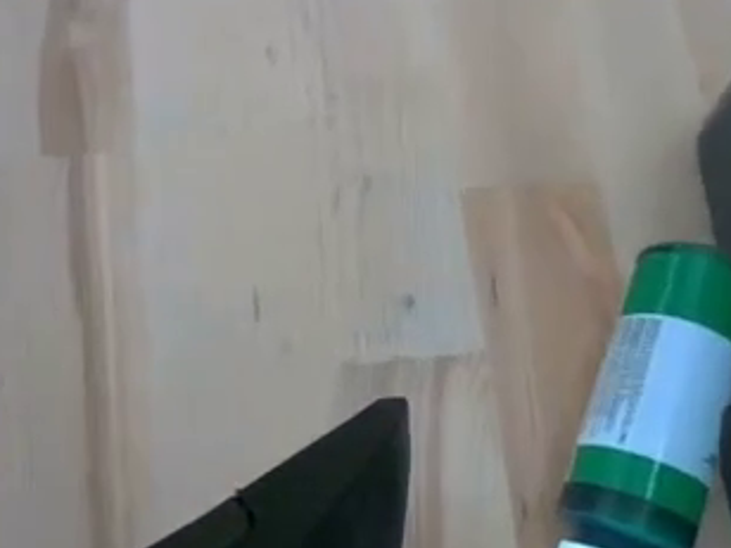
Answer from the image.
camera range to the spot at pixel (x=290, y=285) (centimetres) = 21
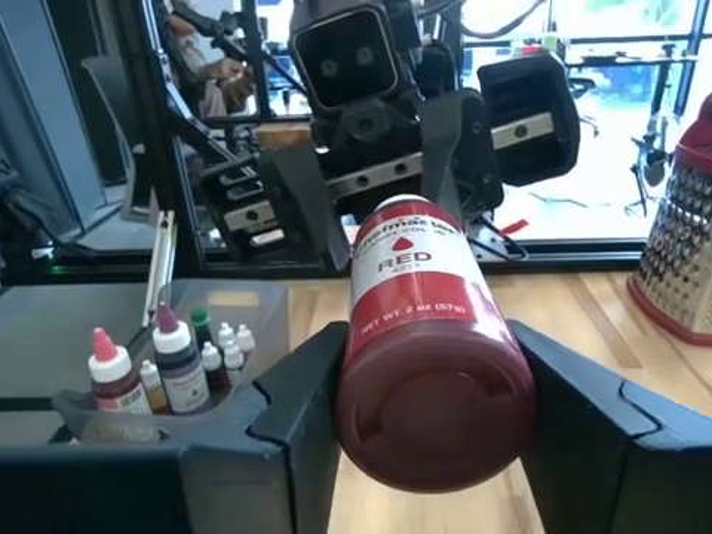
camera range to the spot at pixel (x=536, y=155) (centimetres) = 24
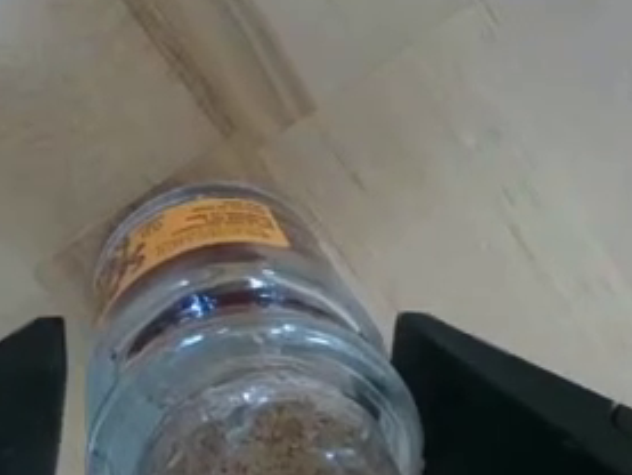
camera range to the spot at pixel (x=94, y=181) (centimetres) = 12
